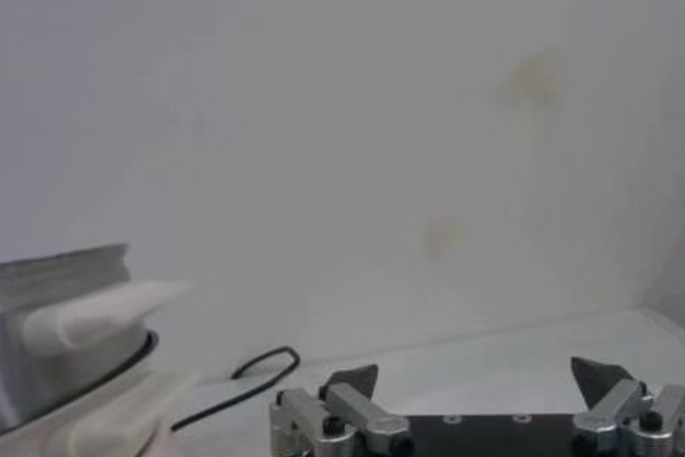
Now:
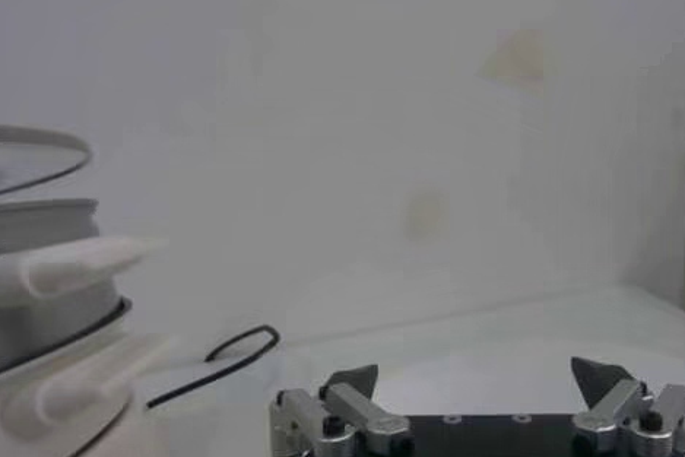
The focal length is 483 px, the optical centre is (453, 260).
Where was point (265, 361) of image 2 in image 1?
[286, 383]
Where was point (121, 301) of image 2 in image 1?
[149, 336]
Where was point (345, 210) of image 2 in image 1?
[364, 235]
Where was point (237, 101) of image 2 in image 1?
[262, 132]
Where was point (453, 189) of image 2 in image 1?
[469, 213]
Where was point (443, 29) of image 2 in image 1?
[459, 59]
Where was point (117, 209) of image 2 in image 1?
[151, 236]
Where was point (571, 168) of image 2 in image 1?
[588, 192]
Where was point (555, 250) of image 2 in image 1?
[572, 273]
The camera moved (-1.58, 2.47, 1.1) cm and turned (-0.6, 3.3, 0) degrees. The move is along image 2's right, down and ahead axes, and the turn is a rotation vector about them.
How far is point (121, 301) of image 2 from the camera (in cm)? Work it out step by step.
Match in image 1: (149, 336)
Lens distortion: small
Without the rotation = (149, 336) rotated by (0.6, -3.3, 0) degrees = (109, 334)
Parallax in y = 334 - 301 = 33 px
Pixels from centre = 334 - 260 = 74 px
Depth = (focal length × move down - pixels from centre × move ahead) / parallax = (483 × 2.47 - 74 × 1.1) / 33 = (1193.01 - 81.4) / 33 = 1111.61 / 33 = 33.7 cm
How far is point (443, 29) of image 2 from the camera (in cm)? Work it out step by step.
Match in image 1: (459, 59)
Lens distortion: small
Without the rotation = (459, 59) rotated by (0.6, -3.3, 0) degrees = (431, 53)
Parallax in y = 53 - 29 = 24 px
Pixels from centre = 53 - 260 = -207 px
Depth = (focal length × move down - pixels from centre × move ahead) / parallax = (483 × 2.47 - (-207) × 1.1) / 24 = (1193.01 - (-227.7)) / 24 = 1420.71 / 24 = 59.2 cm
